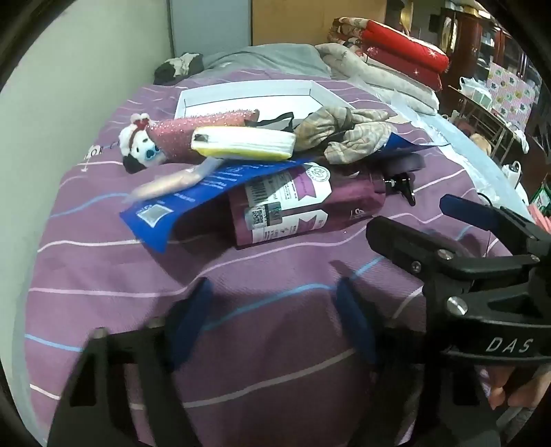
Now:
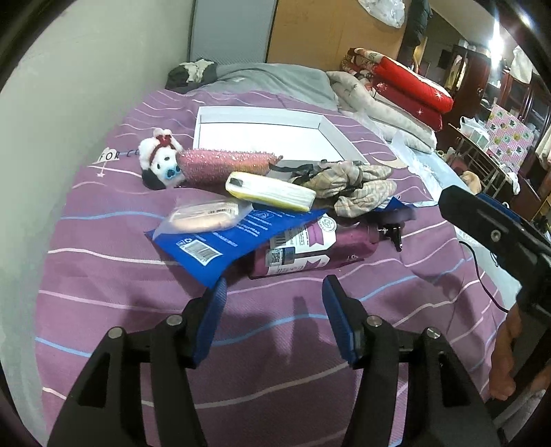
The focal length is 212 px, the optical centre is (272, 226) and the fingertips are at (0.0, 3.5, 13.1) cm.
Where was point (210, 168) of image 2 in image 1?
[183, 136]
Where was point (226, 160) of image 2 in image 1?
[198, 125]
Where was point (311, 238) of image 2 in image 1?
[299, 191]
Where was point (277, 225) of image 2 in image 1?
[249, 175]
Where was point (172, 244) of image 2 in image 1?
[133, 215]
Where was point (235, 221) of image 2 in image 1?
[199, 178]
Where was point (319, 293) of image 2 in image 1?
[316, 262]
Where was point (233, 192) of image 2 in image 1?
[200, 149]
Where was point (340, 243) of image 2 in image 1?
[340, 197]
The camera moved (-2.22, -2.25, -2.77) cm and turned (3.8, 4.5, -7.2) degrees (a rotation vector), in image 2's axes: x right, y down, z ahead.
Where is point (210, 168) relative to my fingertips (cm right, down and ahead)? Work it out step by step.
Match in image 1: (183, 136)
Lens distortion: too large to triangulate
Estimated depth ≈ 18.4 cm
Right of the camera ≈ -5.8 cm
Down from the camera ≈ -5.4 cm
Offset = (right, down, depth) - fingertips = (-5.8, -5.4, 18.4) - (0.0, 3.5, 13.1) = (-5.8, -8.9, 5.3) cm
Is that point where the fingertips would close? no
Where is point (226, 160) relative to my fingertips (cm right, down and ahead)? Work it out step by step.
Match in image 1: (198, 125)
Lens distortion: too large to triangulate
Estimated depth ≈ 18.3 cm
Right of the camera ≈ -4.2 cm
Down from the camera ≈ -6.0 cm
Offset = (right, down, depth) - fingertips = (-4.2, -6.0, 18.3) - (0.0, 3.5, 13.1) = (-4.2, -9.5, 5.2) cm
Is that point where the fingertips would close? no
